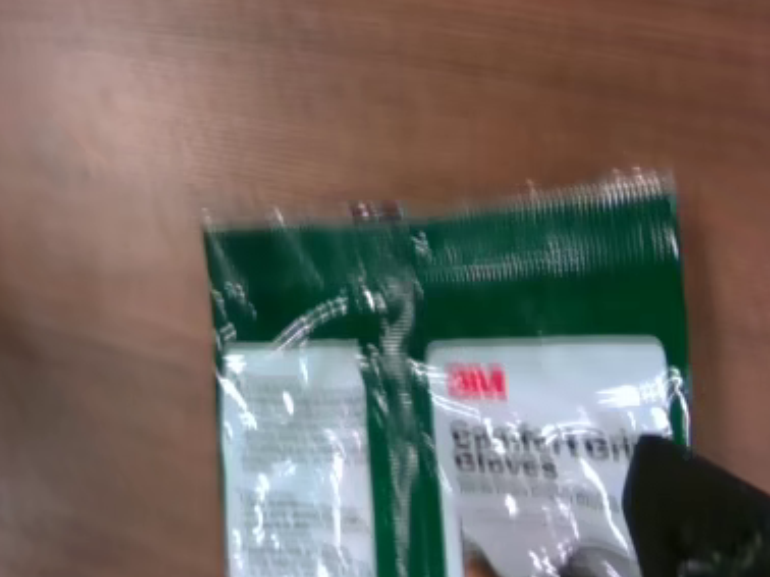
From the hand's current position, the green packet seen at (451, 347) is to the right.
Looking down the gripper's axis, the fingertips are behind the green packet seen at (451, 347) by 0.082 m.
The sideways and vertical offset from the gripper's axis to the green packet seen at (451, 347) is 0.040 m to the right and 0.037 m down.
